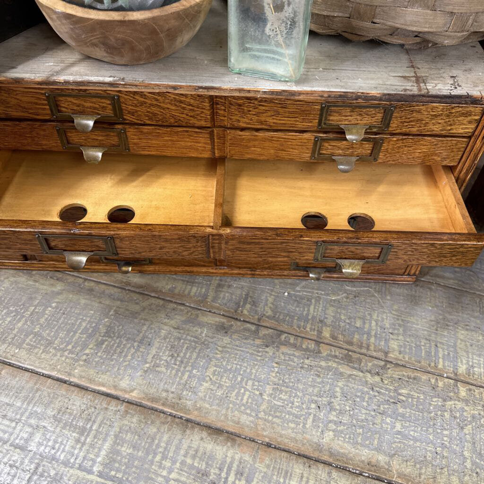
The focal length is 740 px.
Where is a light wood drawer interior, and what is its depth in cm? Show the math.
Location: (342, 196)
Opposite edges: (226, 190), (462, 202)
Apparent span = sqrt((462 - 226)^2 + (202 - 190)^2) = 236 px
Real span ≈ 25.0 cm
Depth = focal length * real span / apparent span = 740 * 25.0 / 236 = 78.4 cm
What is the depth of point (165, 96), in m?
0.692
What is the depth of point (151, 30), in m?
0.655
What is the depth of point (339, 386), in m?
0.734
